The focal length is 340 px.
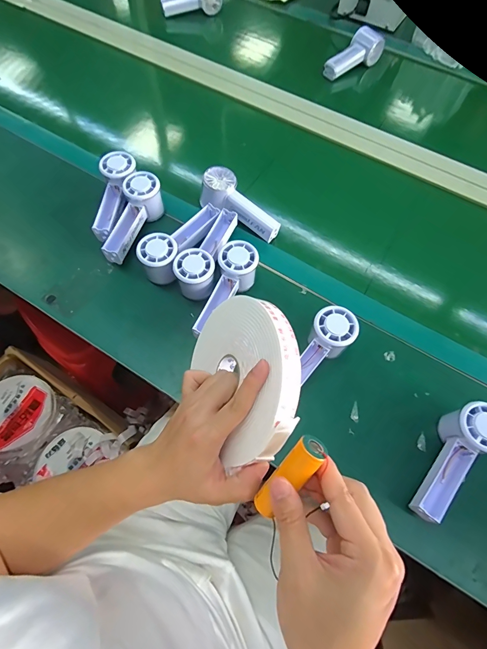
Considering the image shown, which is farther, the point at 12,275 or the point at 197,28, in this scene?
the point at 197,28

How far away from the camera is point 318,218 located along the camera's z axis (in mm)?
1513

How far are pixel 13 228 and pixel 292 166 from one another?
116.6cm

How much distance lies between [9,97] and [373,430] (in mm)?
987

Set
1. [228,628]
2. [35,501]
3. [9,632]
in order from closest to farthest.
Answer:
[9,632]
[35,501]
[228,628]

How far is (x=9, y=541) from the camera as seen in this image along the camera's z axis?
1.020 ft

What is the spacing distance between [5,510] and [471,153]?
1.626m

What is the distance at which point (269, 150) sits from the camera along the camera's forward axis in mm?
1458

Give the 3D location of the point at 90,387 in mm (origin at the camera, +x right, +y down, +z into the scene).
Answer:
(-400, 167, 887)

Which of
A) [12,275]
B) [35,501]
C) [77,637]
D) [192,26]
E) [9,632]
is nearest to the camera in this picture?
[9,632]

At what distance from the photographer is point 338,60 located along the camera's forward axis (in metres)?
0.786

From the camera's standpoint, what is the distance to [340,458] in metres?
0.430

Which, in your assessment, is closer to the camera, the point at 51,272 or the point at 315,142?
the point at 51,272

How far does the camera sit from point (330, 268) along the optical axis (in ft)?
1.851

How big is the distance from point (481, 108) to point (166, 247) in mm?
1312

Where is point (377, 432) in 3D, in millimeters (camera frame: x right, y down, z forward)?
(176, 142, 444)

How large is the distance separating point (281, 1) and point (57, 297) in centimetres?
102.0

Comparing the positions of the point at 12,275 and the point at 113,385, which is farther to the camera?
the point at 113,385

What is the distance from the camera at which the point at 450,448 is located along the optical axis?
1.328 feet

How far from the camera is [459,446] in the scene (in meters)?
0.406

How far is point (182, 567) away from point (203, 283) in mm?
380

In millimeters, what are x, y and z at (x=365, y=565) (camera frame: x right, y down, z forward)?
(70, 138, 192)

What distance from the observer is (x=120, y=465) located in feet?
1.064
